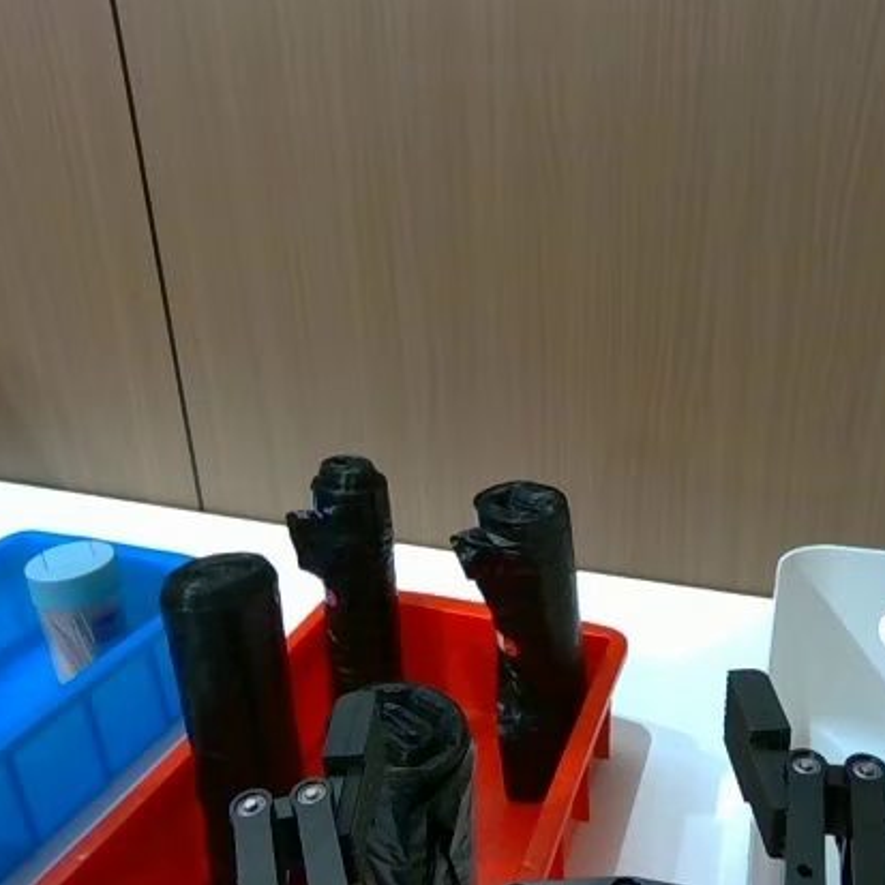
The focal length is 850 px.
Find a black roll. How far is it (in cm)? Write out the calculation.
Location: (221, 603)
Edges: (190, 735), (294, 720)
Size in the image = √((294 − 190)² + (735 − 720)²) = 105 px
Physical size ≈ 4.1 cm
Depth = focal length × physical size / size in the image = 850 × 4.1 / 105 = 33.2 cm
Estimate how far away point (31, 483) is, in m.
0.81
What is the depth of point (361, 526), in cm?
43.0
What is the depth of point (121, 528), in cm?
73.1
